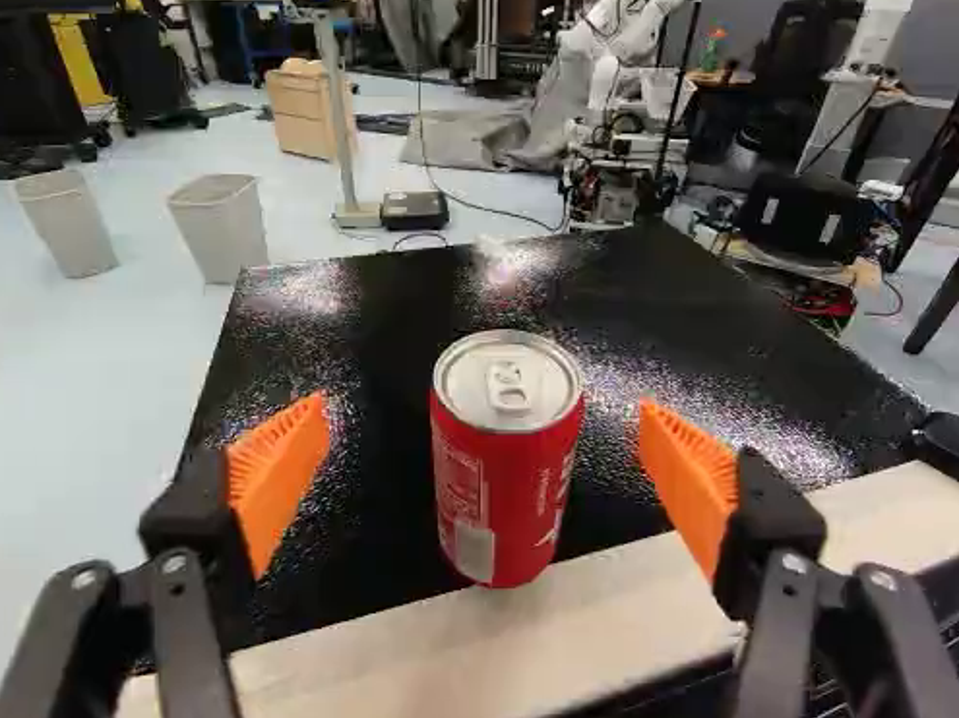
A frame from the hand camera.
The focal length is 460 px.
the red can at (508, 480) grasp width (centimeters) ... 5
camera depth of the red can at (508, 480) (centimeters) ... 16
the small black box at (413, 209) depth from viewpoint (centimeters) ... 248
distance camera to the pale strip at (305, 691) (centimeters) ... 18
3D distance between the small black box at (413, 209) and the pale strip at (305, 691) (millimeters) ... 2426
